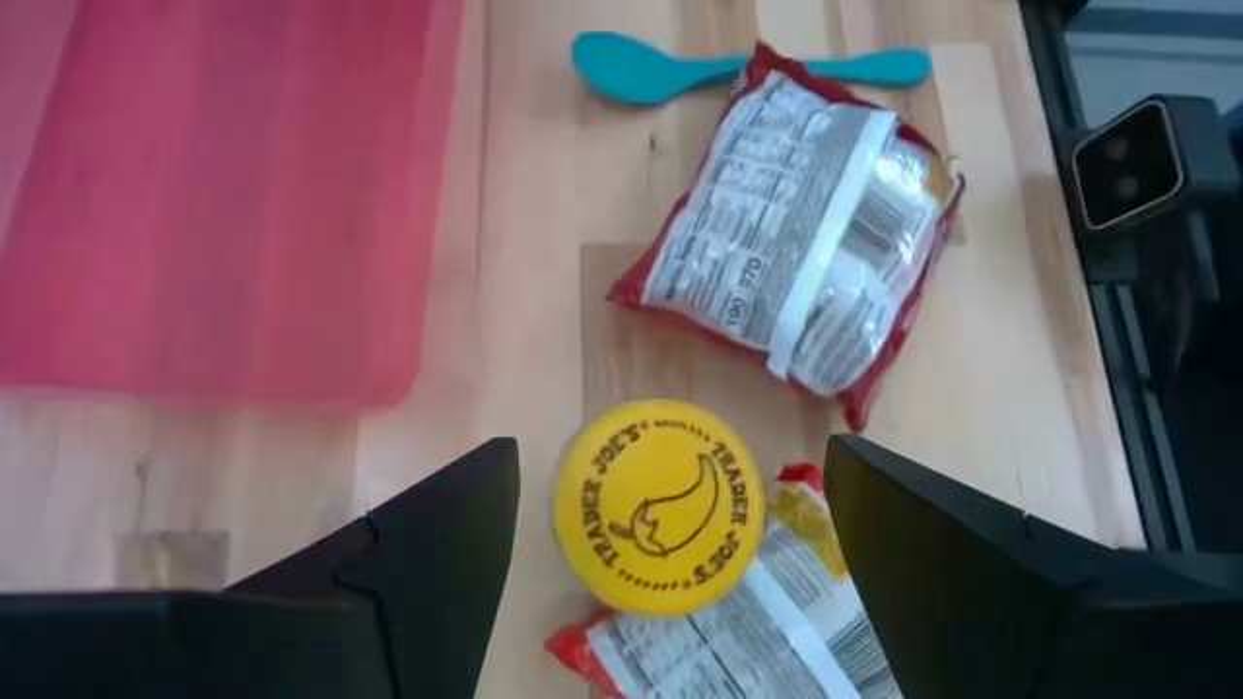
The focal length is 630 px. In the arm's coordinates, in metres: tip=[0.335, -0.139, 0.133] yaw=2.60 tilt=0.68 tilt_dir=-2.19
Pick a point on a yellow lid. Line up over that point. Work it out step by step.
Yellow lid: at (661, 507)
Spot straight below the gripper: (663, 487)
Error right in the image ~ -0.001 m
Error up in the image ~ -0.005 m
Image right, in the arm's axes = (cos(yaw), sin(yaw)) = (cos(2.60), sin(2.60)) = (-0.857, 0.516)
Image up, in the arm's axes = (-sin(yaw), cos(yaw)) = (-0.516, -0.857)
Move = error right * image right + error up * image up = -0.001 * (-0.857, 0.516) + (-0.005) * (-0.516, -0.857) = (0.003, 0.004) m
Target = tip + move = (0.335, -0.139) + (0.003, 0.004) = (0.338, -0.135) m
Length of the move = sqrt(0.003**2 + 0.004**2) = 0.005 m
Lined up already (within 0.02 m)? 0.005 < 0.02, so yes
